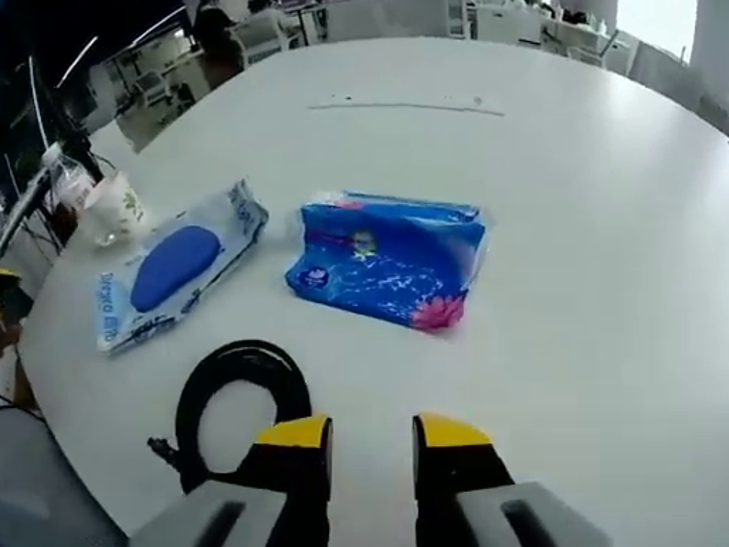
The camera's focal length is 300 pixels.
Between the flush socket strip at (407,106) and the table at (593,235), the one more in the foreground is the table.
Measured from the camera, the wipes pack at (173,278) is 239 millimeters away.
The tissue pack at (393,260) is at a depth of 214 millimeters.
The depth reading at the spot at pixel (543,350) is 164 millimeters.
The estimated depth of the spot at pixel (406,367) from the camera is 175 millimeters.
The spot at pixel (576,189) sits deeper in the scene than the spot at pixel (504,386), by 88 millimeters.
